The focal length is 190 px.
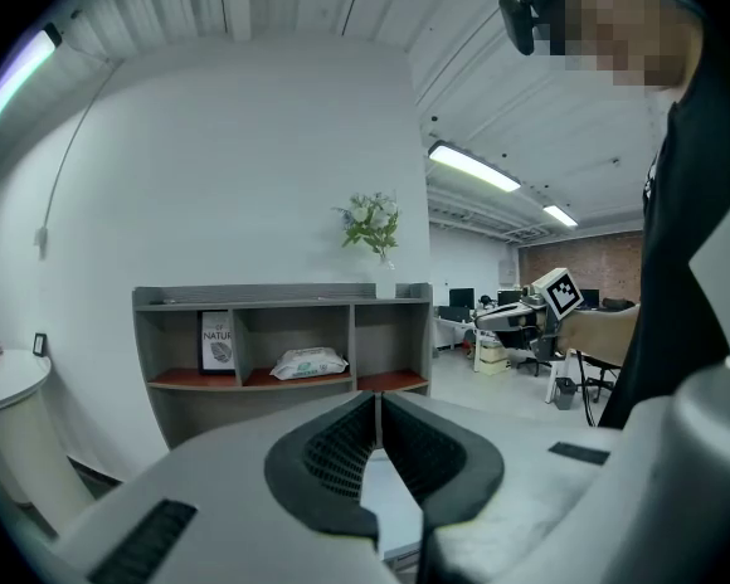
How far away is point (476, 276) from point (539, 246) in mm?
2290

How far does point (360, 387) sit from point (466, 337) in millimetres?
3520

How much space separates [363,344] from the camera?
64.7 cm

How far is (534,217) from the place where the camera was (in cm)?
319.7

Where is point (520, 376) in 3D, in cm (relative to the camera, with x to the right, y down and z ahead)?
(235.8, 129.1, 221.2)

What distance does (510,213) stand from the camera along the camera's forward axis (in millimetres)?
3235

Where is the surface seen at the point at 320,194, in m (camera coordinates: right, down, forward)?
(-0.156, -0.336, 0.612)

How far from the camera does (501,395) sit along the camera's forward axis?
1.853m

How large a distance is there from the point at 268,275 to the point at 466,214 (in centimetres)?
426.4

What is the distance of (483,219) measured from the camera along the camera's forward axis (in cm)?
372.1

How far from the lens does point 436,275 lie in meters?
3.951

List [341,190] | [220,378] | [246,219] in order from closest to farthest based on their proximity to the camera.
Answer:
[220,378]
[246,219]
[341,190]

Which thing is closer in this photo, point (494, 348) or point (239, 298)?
point (239, 298)

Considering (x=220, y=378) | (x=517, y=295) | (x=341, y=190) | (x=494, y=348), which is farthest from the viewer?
(x=494, y=348)

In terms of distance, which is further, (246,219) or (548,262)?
(548,262)

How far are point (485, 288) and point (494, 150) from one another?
136.31 inches

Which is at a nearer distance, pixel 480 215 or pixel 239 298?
pixel 239 298

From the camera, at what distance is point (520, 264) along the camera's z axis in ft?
14.957

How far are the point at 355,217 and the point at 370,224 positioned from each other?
4.7cm

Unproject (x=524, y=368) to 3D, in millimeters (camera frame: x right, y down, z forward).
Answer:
(2673, 1278, 2453)

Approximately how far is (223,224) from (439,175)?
9.242 feet

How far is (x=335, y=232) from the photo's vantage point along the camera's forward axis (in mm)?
627

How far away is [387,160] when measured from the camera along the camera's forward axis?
0.687 m
